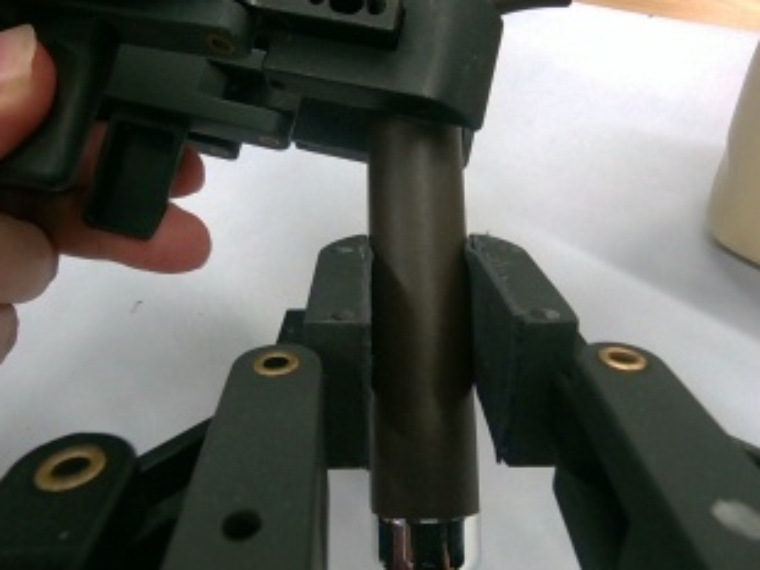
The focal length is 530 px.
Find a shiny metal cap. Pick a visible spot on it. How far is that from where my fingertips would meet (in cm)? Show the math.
Where the fingertips would meet: at (422, 324), depth ≈ 11.2 cm
Shiny metal cap: at (421, 546), depth ≈ 8.9 cm
Ahead = object depth − fingertip depth = 8.9 − 11.2 = -2.3 cm
Right of the fingertips ≈ -0.2 cm
Down from the fingertips ≈ 3.6 cm
Straight-line distance = √(ahead² + right² + down²) = √((-2.3)² + (-0.2)² + 3.6²) = 4.3 cm
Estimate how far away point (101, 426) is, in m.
0.213
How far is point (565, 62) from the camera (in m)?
0.336
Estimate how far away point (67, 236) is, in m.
0.130
